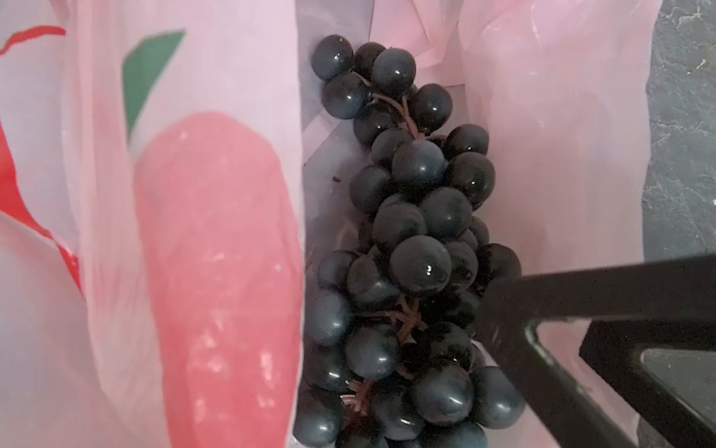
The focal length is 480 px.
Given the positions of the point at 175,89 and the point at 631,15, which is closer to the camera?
the point at 175,89

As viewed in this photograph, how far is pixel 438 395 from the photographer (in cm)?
14.2

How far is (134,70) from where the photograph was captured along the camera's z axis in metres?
0.06

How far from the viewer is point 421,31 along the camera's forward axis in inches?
10.17

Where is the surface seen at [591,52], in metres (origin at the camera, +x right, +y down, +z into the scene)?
(0.081, -0.056, 0.202)

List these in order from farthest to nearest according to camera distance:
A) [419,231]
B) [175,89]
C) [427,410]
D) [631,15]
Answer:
[631,15], [419,231], [427,410], [175,89]

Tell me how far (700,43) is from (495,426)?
1.277ft

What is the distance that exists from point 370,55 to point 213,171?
0.17 metres

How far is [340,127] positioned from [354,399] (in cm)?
11.6

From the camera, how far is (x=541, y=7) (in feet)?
0.69

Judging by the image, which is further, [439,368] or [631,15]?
[631,15]

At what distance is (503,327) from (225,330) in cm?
8.4

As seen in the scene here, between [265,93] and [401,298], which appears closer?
[265,93]

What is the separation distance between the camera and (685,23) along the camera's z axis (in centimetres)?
42.6

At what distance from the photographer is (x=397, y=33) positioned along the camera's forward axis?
25.7cm

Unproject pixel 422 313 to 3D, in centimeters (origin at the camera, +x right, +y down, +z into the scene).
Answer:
(1.9, 2.8, 16.1)

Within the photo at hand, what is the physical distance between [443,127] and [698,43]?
0.976 ft

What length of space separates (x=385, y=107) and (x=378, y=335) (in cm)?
10.3

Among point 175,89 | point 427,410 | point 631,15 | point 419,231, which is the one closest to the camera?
point 175,89

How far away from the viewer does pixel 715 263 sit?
0.09 meters

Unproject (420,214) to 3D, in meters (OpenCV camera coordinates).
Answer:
(0.019, -0.002, 0.169)

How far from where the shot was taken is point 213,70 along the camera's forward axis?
6.4 cm

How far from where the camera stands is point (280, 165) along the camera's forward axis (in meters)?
0.07
